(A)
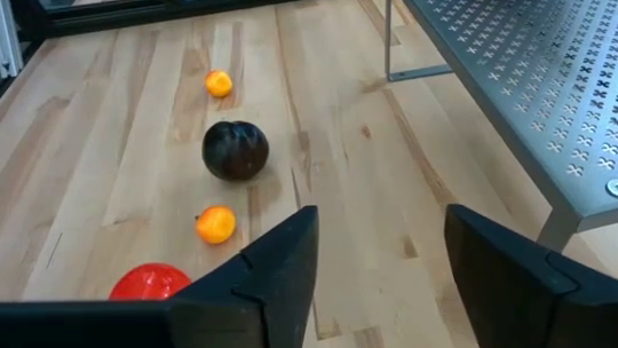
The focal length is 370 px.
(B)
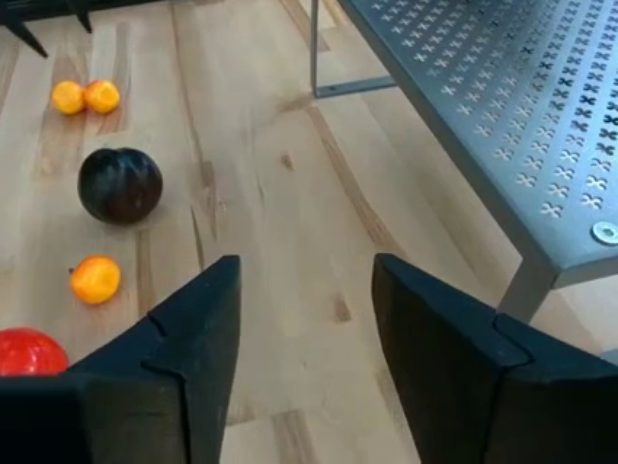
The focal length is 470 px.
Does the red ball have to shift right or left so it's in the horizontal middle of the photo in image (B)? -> right
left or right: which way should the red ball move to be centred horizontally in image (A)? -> right
